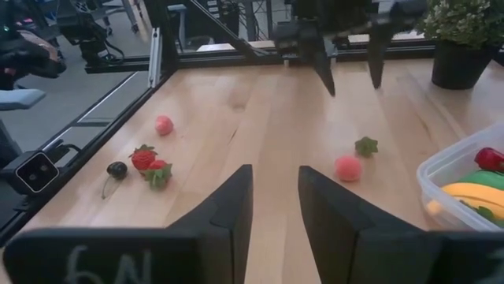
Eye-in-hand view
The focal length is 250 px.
Compute the distance along the gripper's forward axis from the finger tips to the pink fruit at x=347, y=164. Answer in a sentence.
In the pointing direction, the distance still to close between the jaws and the pink fruit at x=347, y=164 is 0.180 m.

The pink fruit at x=347, y=164 - right of the hand or not?
Yes.

Where is the red pepper at x=489, y=158 left-right relative to the gripper fingers, and how far? Answer in a sentence.
Taken left-right from the claw, the red pepper at x=489, y=158 is located 0.238 m right.

How far must the jaws travel forward to reach the level of the green oblong veg at x=491, y=178? Answer in a sentence.
The remaining forward travel before the fingers are even with the green oblong veg at x=491, y=178 is 0.129 m.

Q: lateral offset of the green oblong veg at x=491, y=178 from the end effector's fingertips. Answer in a sentence.
The sideways correction needed to align the end effector with the green oblong veg at x=491, y=178 is 0.232 m right.

Estimate how much forward motion is left before the fingertips draw even with the red pepper at x=489, y=158. Answer in a sentence.
Looking down the gripper's axis, the fingertips are behind the red pepper at x=489, y=158 by 0.143 m.

